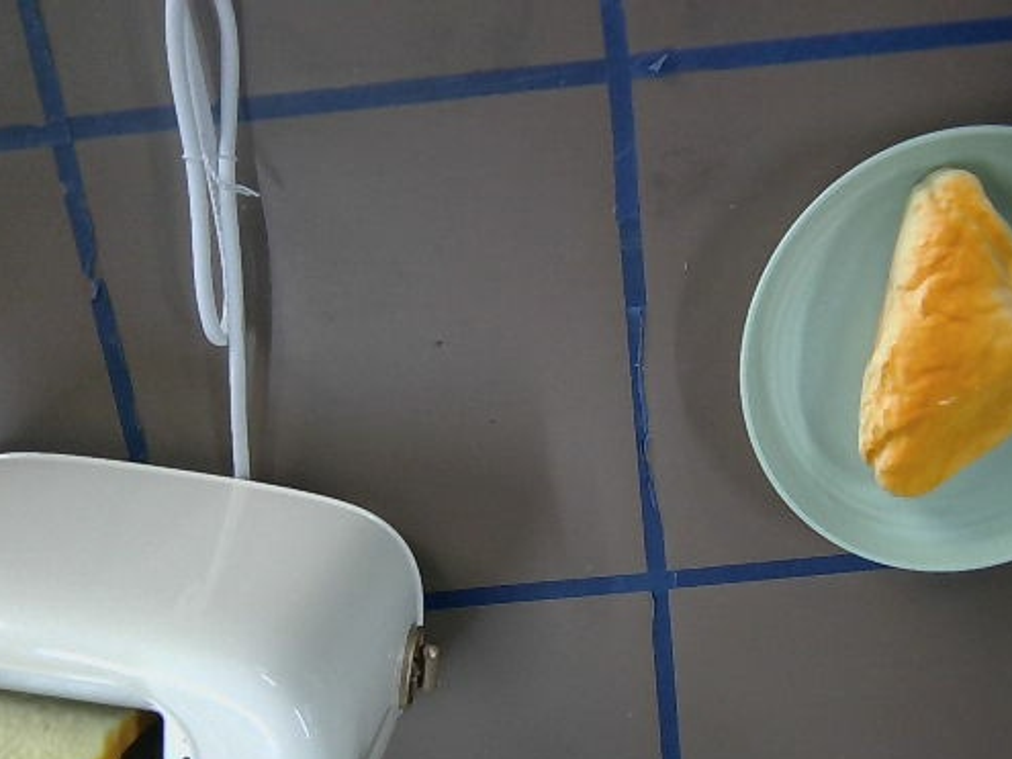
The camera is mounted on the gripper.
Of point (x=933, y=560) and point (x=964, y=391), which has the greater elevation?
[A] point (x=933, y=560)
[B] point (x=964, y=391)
B
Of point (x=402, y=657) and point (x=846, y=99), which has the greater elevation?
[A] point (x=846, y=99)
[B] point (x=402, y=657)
B
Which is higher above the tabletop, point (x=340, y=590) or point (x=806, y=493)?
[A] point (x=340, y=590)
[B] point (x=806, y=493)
A
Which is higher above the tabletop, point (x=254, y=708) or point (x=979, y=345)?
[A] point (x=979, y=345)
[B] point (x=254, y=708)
B
